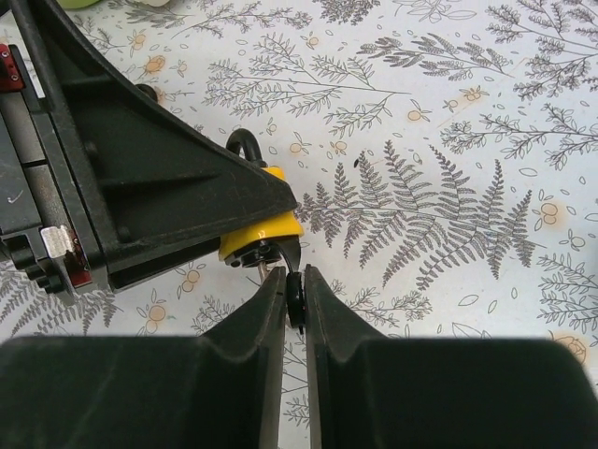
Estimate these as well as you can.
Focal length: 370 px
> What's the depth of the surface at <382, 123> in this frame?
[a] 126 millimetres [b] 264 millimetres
[b] 264 millimetres
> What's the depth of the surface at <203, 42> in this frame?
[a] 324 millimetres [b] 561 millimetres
[a] 324 millimetres
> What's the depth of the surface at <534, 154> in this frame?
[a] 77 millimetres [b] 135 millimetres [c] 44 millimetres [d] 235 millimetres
[d] 235 millimetres
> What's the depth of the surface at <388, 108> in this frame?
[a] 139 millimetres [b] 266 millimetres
[b] 266 millimetres
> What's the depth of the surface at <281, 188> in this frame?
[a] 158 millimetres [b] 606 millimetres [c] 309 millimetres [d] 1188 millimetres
[a] 158 millimetres
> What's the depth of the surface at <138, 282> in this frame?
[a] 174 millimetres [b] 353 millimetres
[a] 174 millimetres
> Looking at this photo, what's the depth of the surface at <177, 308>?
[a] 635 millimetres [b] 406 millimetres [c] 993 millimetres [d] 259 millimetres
[d] 259 millimetres
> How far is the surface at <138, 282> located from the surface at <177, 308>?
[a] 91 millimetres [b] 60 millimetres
[a] 91 millimetres
